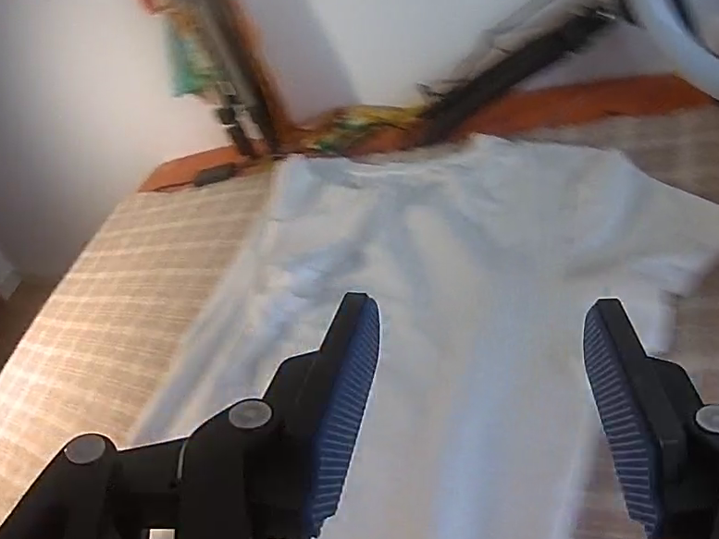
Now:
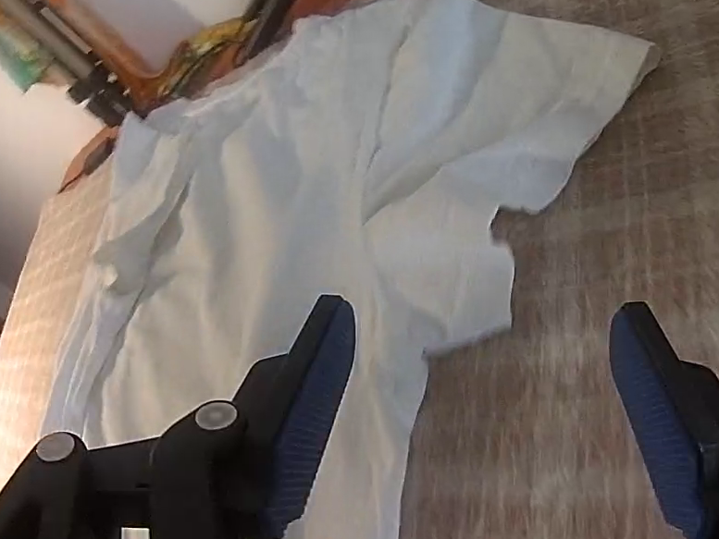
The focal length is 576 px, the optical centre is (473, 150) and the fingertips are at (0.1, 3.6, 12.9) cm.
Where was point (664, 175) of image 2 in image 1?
out of view
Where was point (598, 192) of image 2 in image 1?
[709, 291]
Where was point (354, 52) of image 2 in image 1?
[538, 175]
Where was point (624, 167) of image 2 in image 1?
out of view
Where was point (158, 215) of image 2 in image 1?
[342, 246]
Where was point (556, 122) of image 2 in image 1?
[689, 251]
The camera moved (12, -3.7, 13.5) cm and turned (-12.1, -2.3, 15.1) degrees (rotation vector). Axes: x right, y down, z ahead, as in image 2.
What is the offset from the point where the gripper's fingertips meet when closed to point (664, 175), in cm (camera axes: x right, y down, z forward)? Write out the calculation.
In image 1: out of view, so can't triangulate
Depth ≈ 16.8 cm
Right of the camera ≈ 5.8 cm
Down from the camera ≈ 0.7 cm
From the fingertips = (right, down, depth) − fingertips = (5.8, 0.7, 16.8) − (0.1, 3.6, 12.9) = (5.7, -2.9, 3.9) cm
Would the fingertips close on that exact spot? no
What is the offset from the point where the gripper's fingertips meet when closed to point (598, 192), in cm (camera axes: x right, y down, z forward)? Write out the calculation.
In image 1: (709, 291)
Lens distortion: too large to triangulate
Depth ≈ 17.6 cm
Right of the camera = (x − centre x) × depth / focal length = (598 − 473) × 17.6 / 576 = 3.8 cm
Down from the camera = (y − centre y) × depth / focal length = (192 − 150) × 17.6 / 576 = 1.3 cm
From the fingertips = (right, down, depth) − fingertips = (3.8, 1.3, 17.6) − (0.1, 3.6, 12.9) = (3.7, -2.3, 4.7) cm
Would the fingertips close on that exact spot? no
